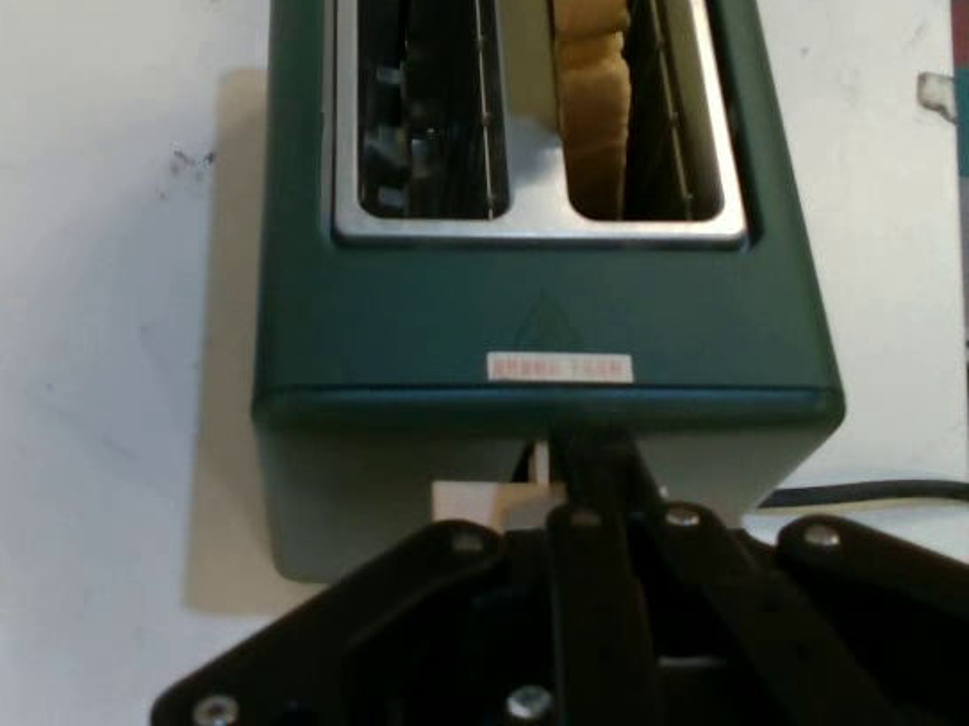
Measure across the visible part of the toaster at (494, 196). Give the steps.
True span ≈ 12.2 cm
Opposite edges: (262, 231), (787, 153)
Span in pixels = √((787 - 262)² + (231 - 153)²) = 531 px
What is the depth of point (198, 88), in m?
0.443
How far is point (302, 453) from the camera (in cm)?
22.8
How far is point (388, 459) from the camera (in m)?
0.231
